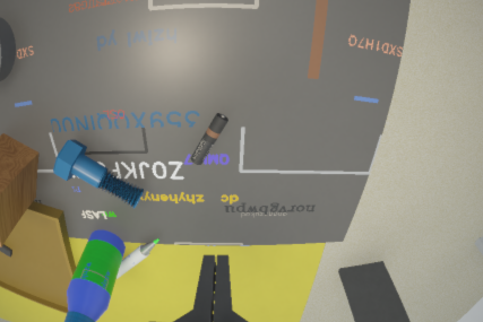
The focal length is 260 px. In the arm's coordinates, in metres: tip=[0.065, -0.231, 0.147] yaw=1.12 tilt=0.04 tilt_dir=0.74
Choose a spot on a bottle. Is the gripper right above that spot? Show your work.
Bottle: at (93, 281)
Spot straight below the gripper: (220, 148)
Offset right in the picture ≈ -0.125 m
Offset up in the picture ≈ -0.099 m
Picture right, in the arm's axes = (cos(yaw), sin(yaw)) = (cos(1.12), sin(1.12)) = (0.436, 0.900)
Picture up, in the arm's axes = (-sin(yaw), cos(yaw)) = (-0.900, 0.436)
Move = offset right × picture right + offset up × picture up = -0.125 × (0.436, 0.900) + (-0.099) × (-0.900, 0.436) = (0.035, -0.156) m
New position = tip + move = (0.065, -0.231) + (0.035, -0.156) = (0.100, -0.387) m
Length of the move = √(0.035² + (-0.156)²) = 0.160 m
Lined up (within 0.02 m)? 0.160 ≥ 0.02, so no
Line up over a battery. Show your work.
Battery: at (209, 138)
Spot straight below the gripper: (220, 148)
Offset right in the picture ≈ -0.008 m
Offset up in the picture ≈ 0.014 m
Picture right, in the arm's axes = (cos(yaw), sin(yaw)) = (cos(1.12), sin(1.12)) = (0.436, 0.900)
Picture up, in the arm's axes = (-sin(yaw), cos(yaw)) = (-0.900, 0.436)
Move = offset right × picture right + offset up × picture up = -0.008 × (0.436, 0.900) + 0.014 × (-0.900, 0.436) = (-0.016, -0.001) m
New position = tip + move = (0.065, -0.231) + (-0.016, -0.001) = (0.049, -0.232) m
Length of the move = √((-0.016)² + (-0.001)²) = 0.016 m
Lined up to begin with (within 0.02 m)? 0.016 < 0.02, so yes
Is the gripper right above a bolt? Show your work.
Bolt: at (93, 173)
Spot straight below the gripper: (220, 148)
Offset right in the picture ≈ -0.106 m
Offset up in the picture ≈ -0.007 m
Picture right, in the arm's axes = (cos(yaw), sin(yaw)) = (cos(1.12), sin(1.12)) = (0.436, 0.900)
Picture up, in the arm's axes = (-sin(yaw), cos(yaw)) = (-0.900, 0.436)
Move = offset right × picture right + offset up × picture up = -0.106 × (0.436, 0.900) + (-0.007) × (-0.900, 0.436) = (-0.040, -0.098) m
New position = tip + move = (0.065, -0.231) + (-0.040, -0.098) = (0.025, -0.329) m
Length of the move = √((-0.040)² + (-0.098)²) = 0.106 m
Lined up (within 0.02 m)? 0.106 ≥ 0.02, so no
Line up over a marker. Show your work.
Marker: at (136, 257)
Spot straight below the gripper: (220, 148)
Offset right in the picture ≈ -0.099 m
Offset up in the picture ≈ -0.124 m
Picture right, in the arm's axes = (cos(yaw), sin(yaw)) = (cos(1.12), sin(1.12)) = (0.436, 0.900)
Picture up, in the arm's axes = (-sin(yaw), cos(yaw)) = (-0.900, 0.436)
Move = offset right × picture right + offset up × picture up = -0.099 × (0.436, 0.900) + (-0.124) × (-0.900, 0.436) = (0.068, -0.143) m
New position = tip + move = (0.065, -0.231) + (0.068, -0.143) = (0.133, -0.374) m
Length of the move = √(0.068² + (-0.143)²) = 0.158 m
Lined up to begin with (within 0.02 m)? 0.158 ≥ 0.02, so no
